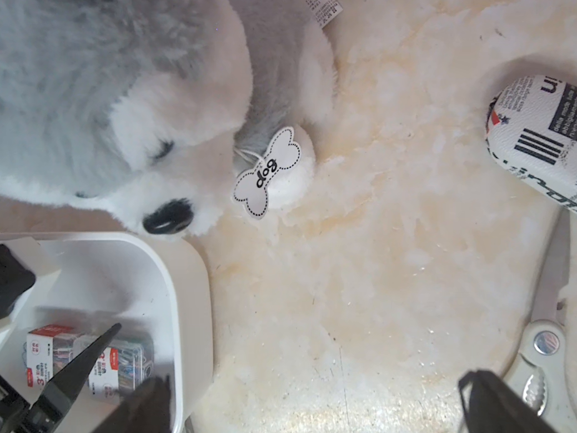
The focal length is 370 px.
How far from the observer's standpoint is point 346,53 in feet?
0.92

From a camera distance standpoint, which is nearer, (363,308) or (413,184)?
(413,184)

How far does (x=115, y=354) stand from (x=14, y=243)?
15.1 cm

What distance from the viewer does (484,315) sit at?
263mm

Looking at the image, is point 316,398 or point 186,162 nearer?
point 186,162

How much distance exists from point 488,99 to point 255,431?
313 millimetres

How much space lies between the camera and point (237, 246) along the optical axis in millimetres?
328

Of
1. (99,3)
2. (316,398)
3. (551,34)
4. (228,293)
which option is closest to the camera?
(99,3)

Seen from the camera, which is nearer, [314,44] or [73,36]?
[73,36]

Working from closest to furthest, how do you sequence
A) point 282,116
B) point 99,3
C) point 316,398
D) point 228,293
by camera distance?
point 99,3 → point 282,116 → point 316,398 → point 228,293

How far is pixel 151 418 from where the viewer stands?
0.09m

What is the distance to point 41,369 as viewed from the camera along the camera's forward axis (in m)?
0.38

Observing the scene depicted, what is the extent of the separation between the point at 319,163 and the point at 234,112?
0.484ft

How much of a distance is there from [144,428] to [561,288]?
0.26 metres

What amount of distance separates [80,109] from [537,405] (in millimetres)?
309

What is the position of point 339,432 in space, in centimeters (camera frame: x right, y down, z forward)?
(4.3, 16.2, 31.0)

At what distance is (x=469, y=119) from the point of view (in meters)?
0.25

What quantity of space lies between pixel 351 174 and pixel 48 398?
0.27m

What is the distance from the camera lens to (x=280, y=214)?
311 mm

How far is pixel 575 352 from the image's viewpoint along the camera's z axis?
24.4cm

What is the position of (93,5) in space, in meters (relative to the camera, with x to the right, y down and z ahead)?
(-0.054, -0.055, 0.104)

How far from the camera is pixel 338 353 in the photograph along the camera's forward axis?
305mm

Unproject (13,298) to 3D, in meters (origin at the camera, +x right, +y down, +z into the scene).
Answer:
(-0.159, 0.043, 0.232)
